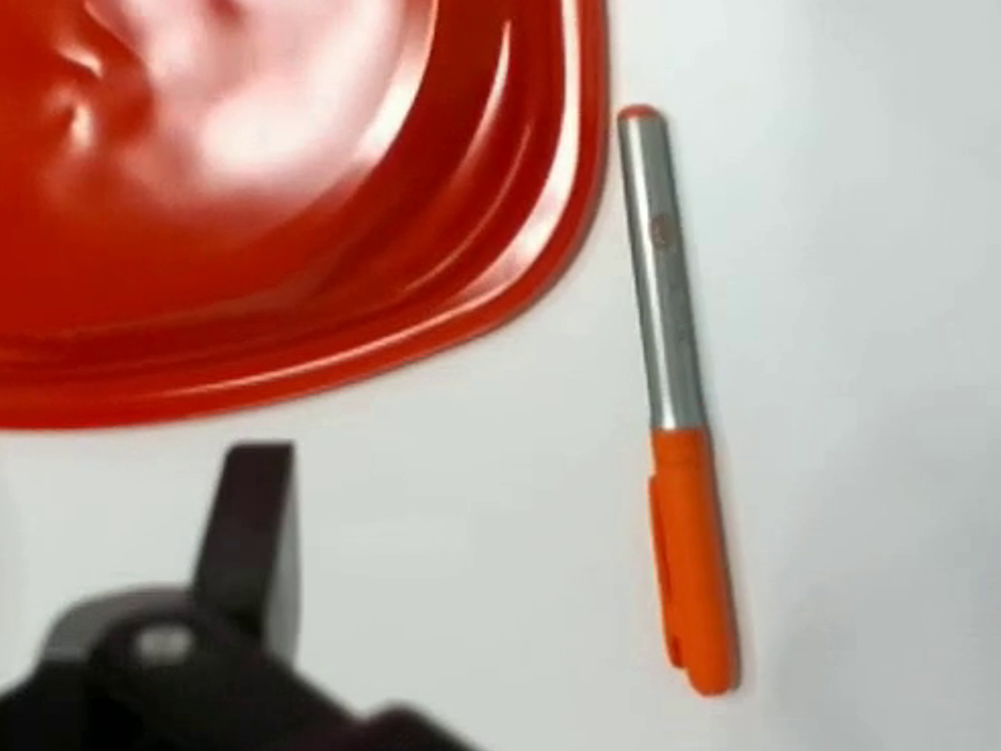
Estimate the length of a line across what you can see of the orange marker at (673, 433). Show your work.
Physical size ≈ 13.8 cm
Edges: (631, 106), (708, 696)
Size in the image = √((708 - 631)² + (696 - 106)²) = 595 px
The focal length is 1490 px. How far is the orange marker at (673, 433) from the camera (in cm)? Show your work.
Distance = focal length × physical size / size in the image = 1490 × 13.8 / 595 = 34.6 cm
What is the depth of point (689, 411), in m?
0.344
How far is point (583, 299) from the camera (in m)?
0.357
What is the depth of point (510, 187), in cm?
35.5
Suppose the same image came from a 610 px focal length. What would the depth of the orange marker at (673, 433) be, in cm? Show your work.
Distance = focal length × physical size / size in the image = 610 × 13.8 / 595 = 14.1 cm
